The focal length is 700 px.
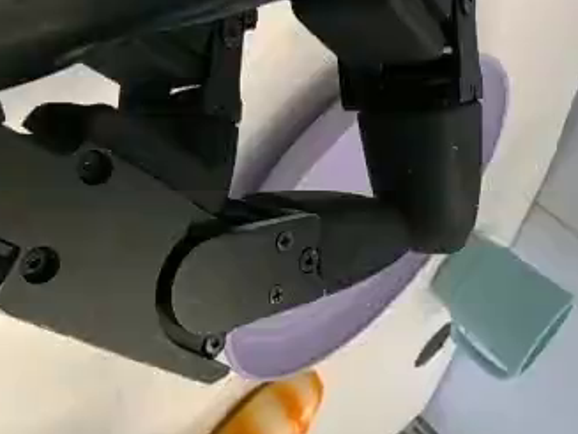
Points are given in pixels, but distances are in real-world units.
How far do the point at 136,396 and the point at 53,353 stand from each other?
0.262 feet

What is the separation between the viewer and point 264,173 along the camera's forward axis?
30.5 cm

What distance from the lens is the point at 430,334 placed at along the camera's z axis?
2.331 feet

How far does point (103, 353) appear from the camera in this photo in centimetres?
31.2

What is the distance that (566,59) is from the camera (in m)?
0.503

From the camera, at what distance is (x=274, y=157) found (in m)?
0.303

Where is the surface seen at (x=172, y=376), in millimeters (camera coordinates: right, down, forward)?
(-57, 79, 370)

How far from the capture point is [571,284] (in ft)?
2.211

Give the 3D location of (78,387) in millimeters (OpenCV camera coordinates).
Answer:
(-87, 71, 316)

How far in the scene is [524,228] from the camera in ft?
2.294

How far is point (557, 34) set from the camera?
45.9cm

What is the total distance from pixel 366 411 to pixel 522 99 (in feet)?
1.204

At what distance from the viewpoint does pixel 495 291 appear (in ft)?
1.830

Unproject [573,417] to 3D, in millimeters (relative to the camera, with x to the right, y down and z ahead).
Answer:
(302, 214, 734)
